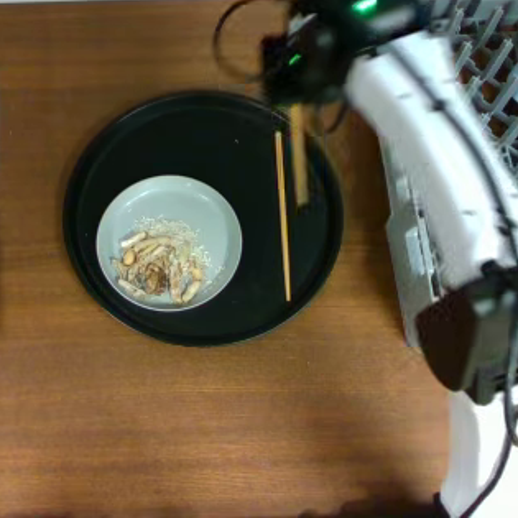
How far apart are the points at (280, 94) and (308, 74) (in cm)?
5.6
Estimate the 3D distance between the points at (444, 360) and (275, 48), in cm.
33.7
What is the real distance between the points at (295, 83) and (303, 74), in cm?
3.8
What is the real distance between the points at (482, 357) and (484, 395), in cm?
5.1
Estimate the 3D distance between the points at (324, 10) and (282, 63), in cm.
12.6
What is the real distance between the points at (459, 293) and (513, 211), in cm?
6.6
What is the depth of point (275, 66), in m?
0.726
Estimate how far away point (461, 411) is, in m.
0.599
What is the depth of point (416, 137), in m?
0.531
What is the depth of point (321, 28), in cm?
55.5
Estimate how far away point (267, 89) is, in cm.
72.6
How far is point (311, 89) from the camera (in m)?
0.708
